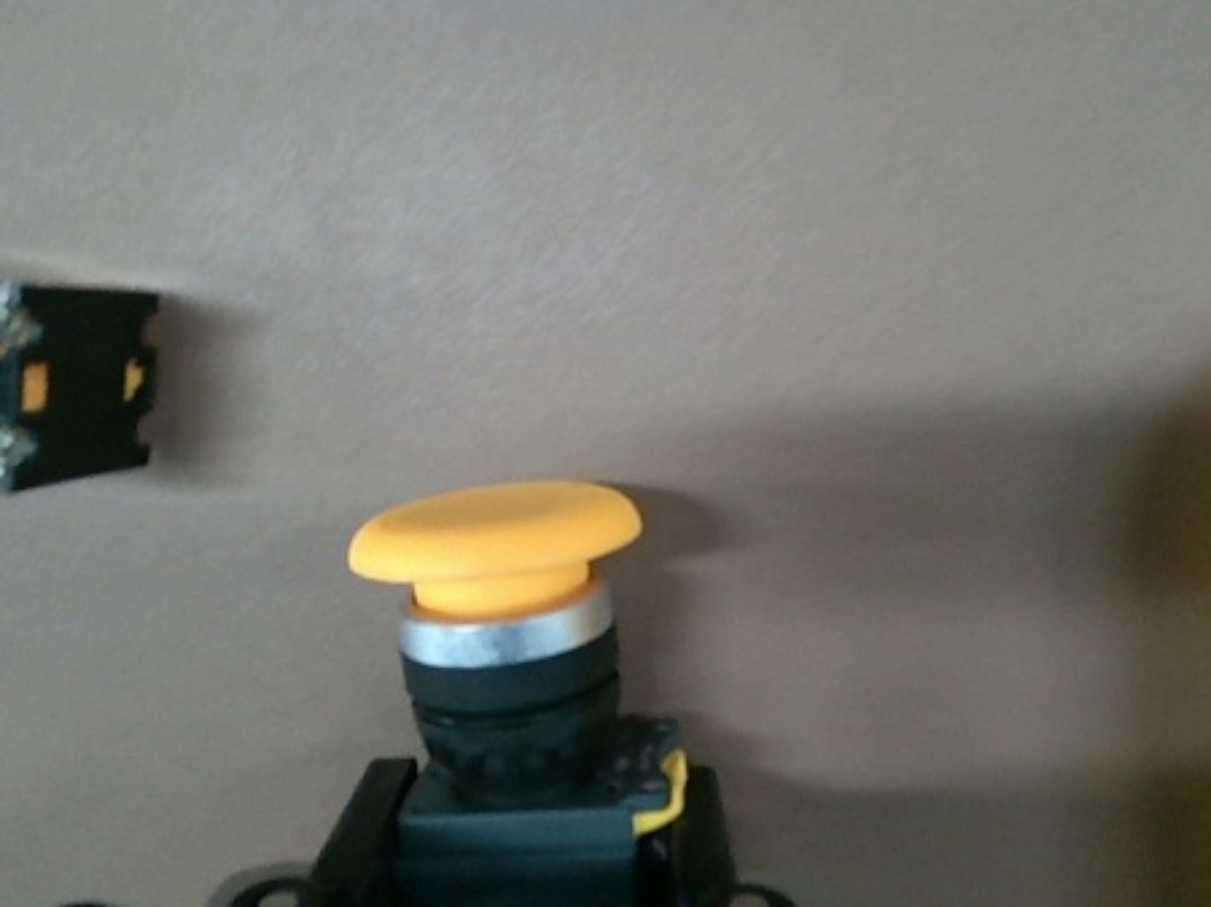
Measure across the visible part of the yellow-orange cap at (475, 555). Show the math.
True size ≈ 3.7 cm
Edge pixels: (355, 570), (638, 535)
Size in pixels = √((638 - 355)² + (570 - 535)²) = 285 px
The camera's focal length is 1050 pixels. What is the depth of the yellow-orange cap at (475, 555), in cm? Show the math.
Depth = focal length × true size / size in pixels = 1050 × 3.7 / 285 = 13.6 cm
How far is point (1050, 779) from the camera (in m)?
0.15
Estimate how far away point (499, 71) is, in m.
0.16
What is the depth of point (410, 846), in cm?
13.3
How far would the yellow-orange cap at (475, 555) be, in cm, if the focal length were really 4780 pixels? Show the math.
Depth = focal length × true size / size in pixels = 4780 × 3.7 / 285 = 62.1 cm
